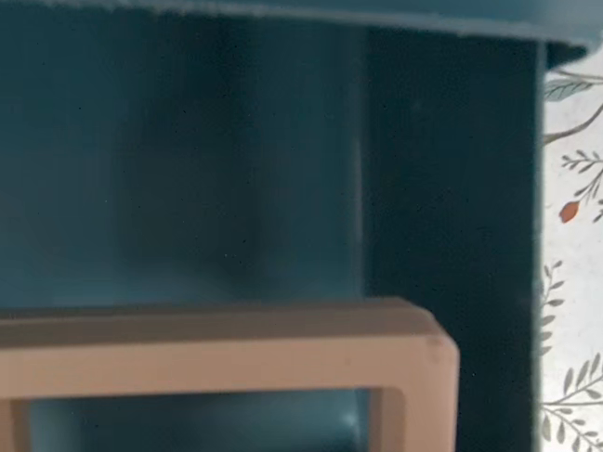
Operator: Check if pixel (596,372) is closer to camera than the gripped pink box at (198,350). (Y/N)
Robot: N
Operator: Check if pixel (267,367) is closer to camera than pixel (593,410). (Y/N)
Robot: Y
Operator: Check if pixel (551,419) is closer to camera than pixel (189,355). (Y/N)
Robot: N
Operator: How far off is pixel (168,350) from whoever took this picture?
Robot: approximately 8.2 cm
